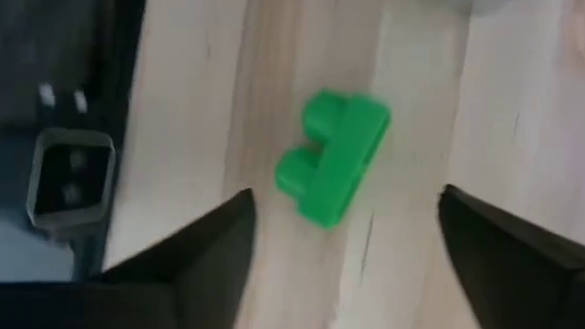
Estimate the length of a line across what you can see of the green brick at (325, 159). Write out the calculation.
True size ≈ 6.6 cm
Edges: (298, 213), (358, 94)
Size in pixels = √((358 - 298)² + (213 - 94)²) = 133 px
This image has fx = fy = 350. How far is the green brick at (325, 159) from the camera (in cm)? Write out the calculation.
Distance from the camera = focal length · true size / size in pixels = 350 · 6.6 / 133 = 17.4 cm
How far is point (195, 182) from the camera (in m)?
0.206
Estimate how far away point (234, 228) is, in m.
0.083
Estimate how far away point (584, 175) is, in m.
0.175
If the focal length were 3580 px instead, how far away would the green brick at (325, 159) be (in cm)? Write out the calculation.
Distance from the camera = focal length · true size / size in pixels = 3580 · 6.6 / 133 = 177.7 cm
